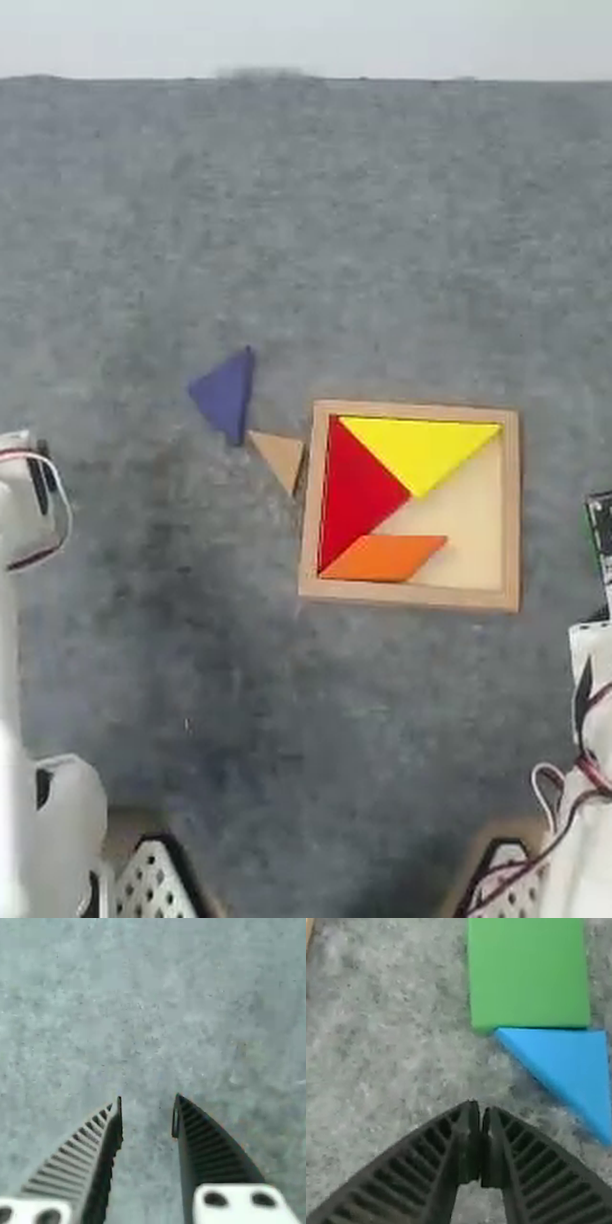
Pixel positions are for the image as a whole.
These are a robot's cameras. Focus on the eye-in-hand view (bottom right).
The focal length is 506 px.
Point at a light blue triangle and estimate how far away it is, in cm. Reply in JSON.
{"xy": [568, 1075], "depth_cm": 14.8}
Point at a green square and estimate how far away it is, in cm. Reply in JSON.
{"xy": [529, 970], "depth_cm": 15.1}
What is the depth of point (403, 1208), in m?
0.092
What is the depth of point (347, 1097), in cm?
14.1
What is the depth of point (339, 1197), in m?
0.090
